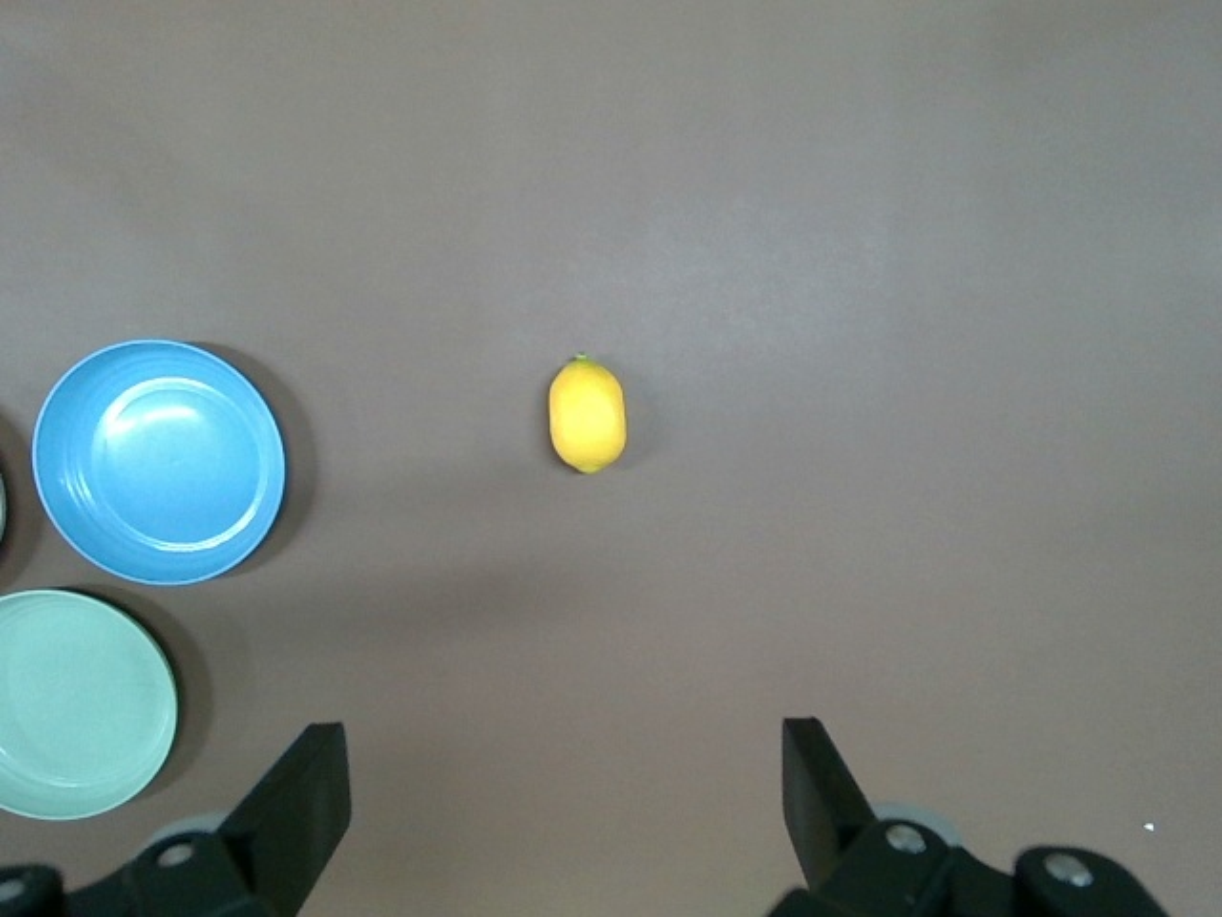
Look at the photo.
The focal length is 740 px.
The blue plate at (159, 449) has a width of 0.198 meters.
